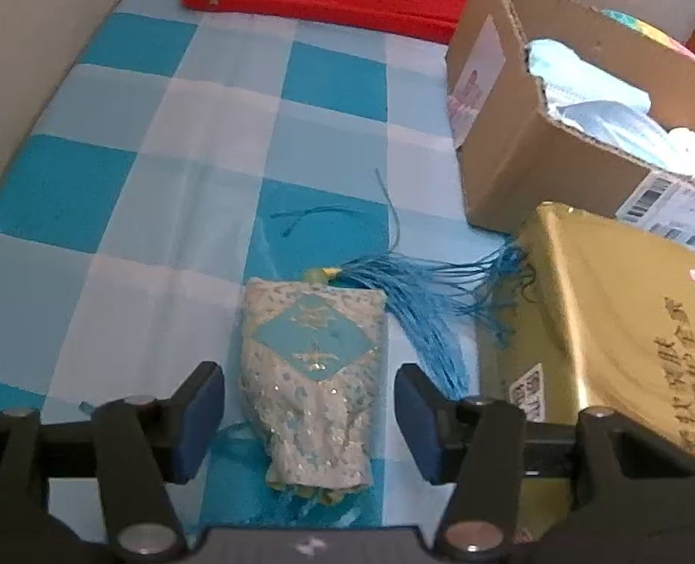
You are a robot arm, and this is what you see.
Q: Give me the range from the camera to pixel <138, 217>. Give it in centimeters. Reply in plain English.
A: Measured from the camera, pixel <138, 217> is 20 centimeters away.
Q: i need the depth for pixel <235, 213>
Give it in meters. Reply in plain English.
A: The estimated depth of pixel <235, 213> from the camera is 0.22 meters.
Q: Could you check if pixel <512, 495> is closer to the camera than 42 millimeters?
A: nope
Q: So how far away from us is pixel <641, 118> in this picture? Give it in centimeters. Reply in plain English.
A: The depth of pixel <641, 118> is 23 centimeters.
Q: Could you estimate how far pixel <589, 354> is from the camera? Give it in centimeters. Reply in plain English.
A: Looking through the camera, pixel <589, 354> is about 14 centimeters away.
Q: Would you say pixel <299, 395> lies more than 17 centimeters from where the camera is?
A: nope
